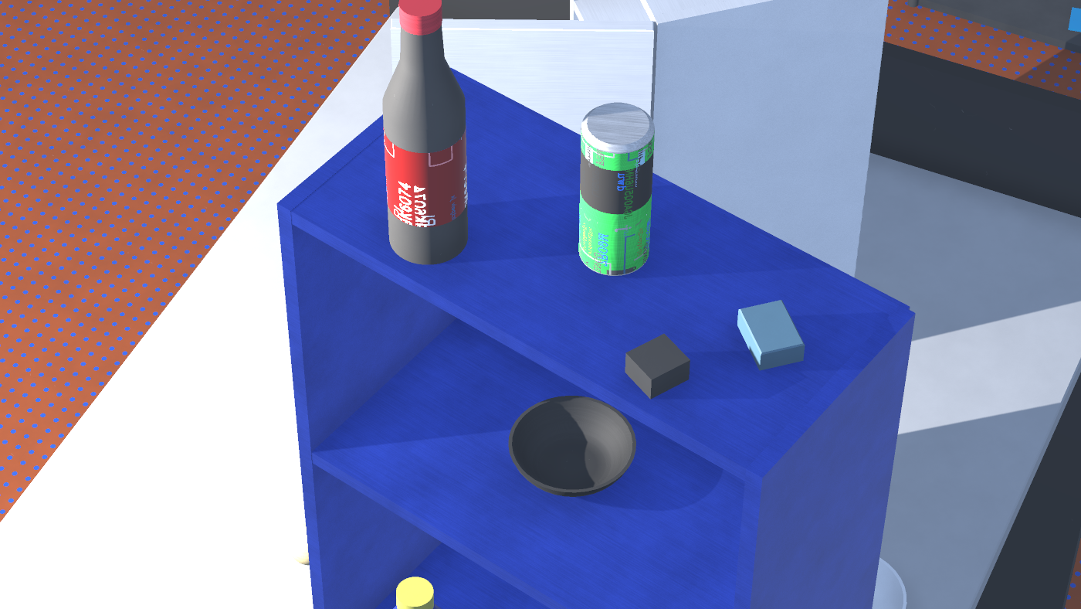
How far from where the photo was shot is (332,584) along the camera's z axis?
8.137 ft

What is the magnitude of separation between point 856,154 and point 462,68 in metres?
0.41

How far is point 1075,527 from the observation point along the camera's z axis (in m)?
3.29

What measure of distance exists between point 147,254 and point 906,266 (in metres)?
1.48

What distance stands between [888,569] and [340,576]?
51.1 cm

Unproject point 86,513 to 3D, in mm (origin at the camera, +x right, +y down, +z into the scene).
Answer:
(-436, 201, 2670)

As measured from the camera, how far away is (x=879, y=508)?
7.237ft

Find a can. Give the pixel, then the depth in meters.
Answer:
(615, 188), 2.012 meters

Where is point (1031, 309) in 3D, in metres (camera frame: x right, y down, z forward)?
(0.505, 0.005, 2.862)

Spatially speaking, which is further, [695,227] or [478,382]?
[478,382]

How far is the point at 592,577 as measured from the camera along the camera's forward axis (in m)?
2.24

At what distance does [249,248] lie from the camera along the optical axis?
2918mm

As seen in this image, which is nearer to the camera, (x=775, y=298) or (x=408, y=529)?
(x=775, y=298)

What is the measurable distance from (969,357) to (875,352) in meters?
0.81

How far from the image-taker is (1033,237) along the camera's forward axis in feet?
9.62

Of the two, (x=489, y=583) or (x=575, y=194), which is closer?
(x=575, y=194)

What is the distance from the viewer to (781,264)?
209.2cm

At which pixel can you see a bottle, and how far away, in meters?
(425, 143), 2.001 meters

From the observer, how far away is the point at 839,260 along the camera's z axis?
2.72 m
